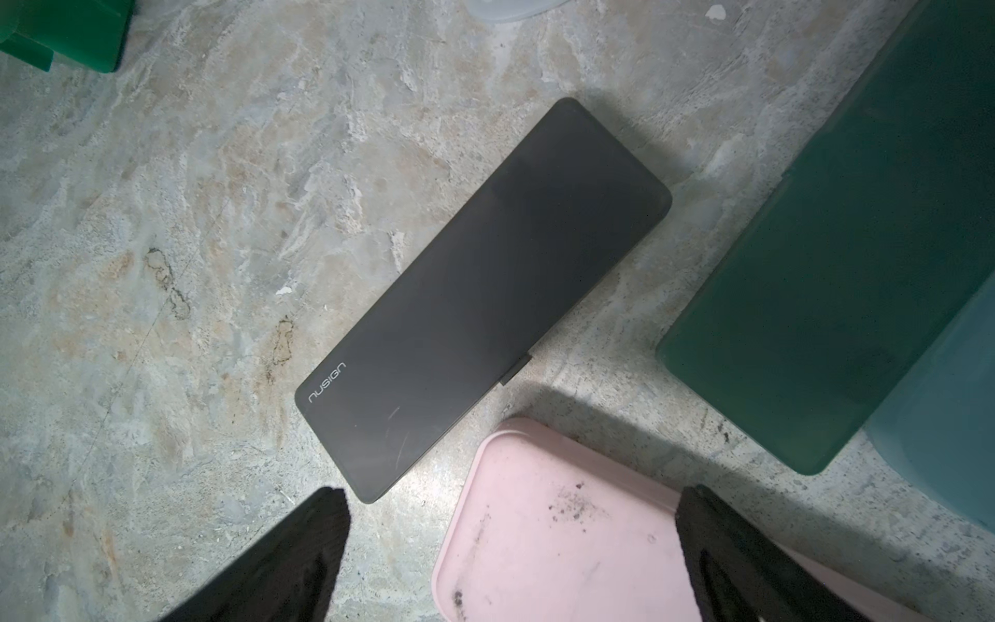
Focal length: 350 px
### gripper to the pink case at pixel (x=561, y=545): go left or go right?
right

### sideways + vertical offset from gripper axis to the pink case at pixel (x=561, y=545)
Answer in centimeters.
2.4 right / 5.9 down

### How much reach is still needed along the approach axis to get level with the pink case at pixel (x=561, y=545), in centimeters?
2.6

